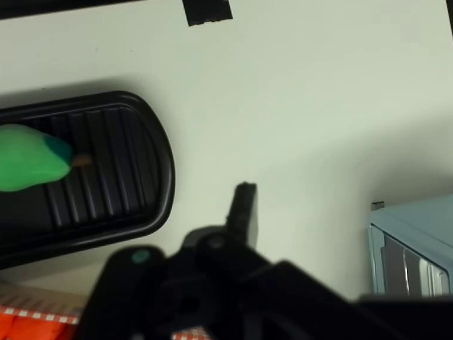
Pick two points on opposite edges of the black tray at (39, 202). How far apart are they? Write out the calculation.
Physical span ≈ 15.1 cm
Endpoints: (24, 106), (48, 257)
Span in the image = sqrt((48 - 24)^2 + (257 - 106)^2) = 153 px
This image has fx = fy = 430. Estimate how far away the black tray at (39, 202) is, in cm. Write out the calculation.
Distance from the camera = focal length * physical span / span in the image = 430 * 15.1 / 153 = 42.4 cm
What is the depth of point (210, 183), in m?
0.496
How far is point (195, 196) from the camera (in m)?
0.493
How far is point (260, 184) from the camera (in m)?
0.512
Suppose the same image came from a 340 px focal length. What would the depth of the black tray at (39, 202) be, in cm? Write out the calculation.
Distance from the camera = focal length * physical span / span in the image = 340 * 15.1 / 153 = 33.6 cm
